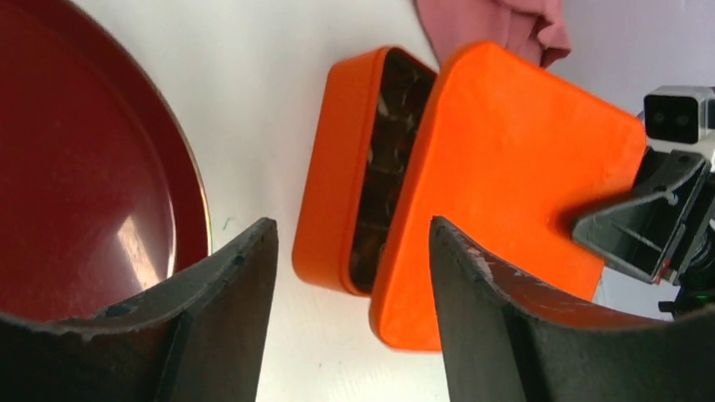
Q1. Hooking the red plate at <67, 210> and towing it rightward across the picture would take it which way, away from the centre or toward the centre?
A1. Toward the centre

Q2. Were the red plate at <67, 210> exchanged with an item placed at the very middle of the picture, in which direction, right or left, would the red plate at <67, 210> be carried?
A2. Right

